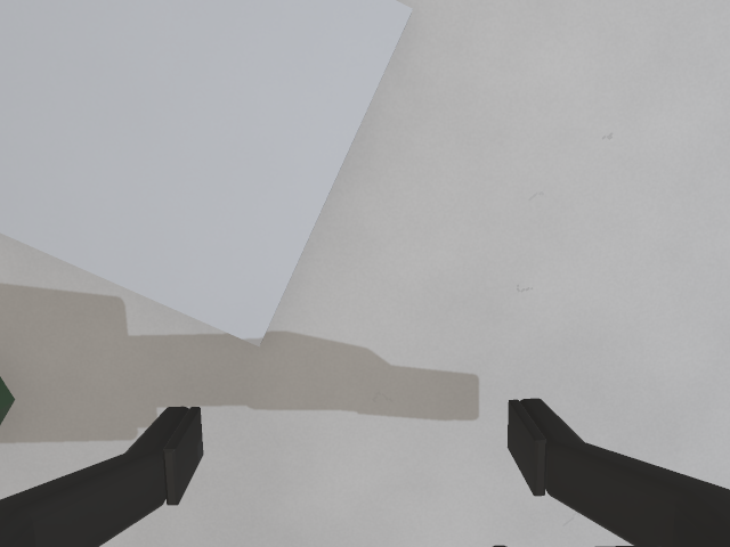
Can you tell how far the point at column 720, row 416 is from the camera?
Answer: The point at column 720, row 416 is at a depth of 0.16 meters.
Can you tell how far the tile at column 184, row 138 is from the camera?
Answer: The tile at column 184, row 138 is at a depth of 0.14 meters.
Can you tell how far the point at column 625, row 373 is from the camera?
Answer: The point at column 625, row 373 is at a depth of 0.16 meters.
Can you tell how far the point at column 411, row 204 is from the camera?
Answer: The point at column 411, row 204 is at a depth of 0.15 meters.
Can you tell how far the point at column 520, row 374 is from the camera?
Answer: The point at column 520, row 374 is at a depth of 0.16 meters.
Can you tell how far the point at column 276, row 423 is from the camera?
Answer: The point at column 276, row 423 is at a depth of 0.16 meters.
